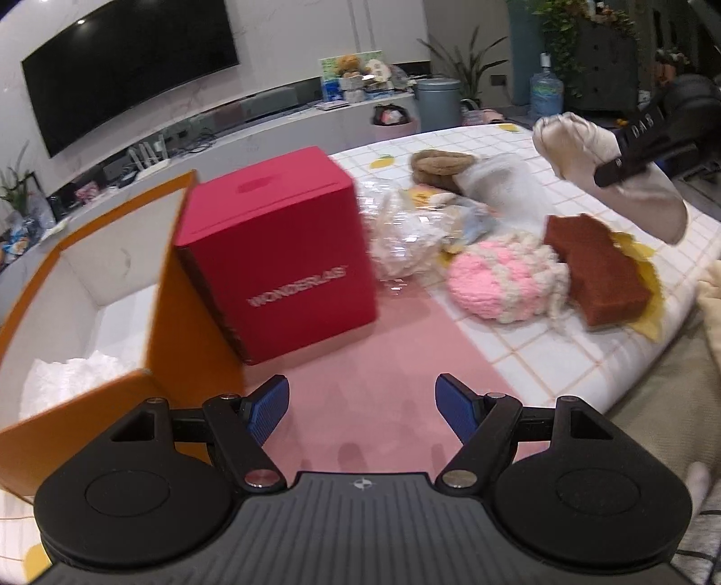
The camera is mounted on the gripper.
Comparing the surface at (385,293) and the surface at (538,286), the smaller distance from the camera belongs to the surface at (538,286).
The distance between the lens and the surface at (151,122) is 1.374 m.
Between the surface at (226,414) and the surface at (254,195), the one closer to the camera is the surface at (226,414).
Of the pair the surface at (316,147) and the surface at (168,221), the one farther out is the surface at (168,221).
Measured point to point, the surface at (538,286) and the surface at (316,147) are 0.212 m apart.
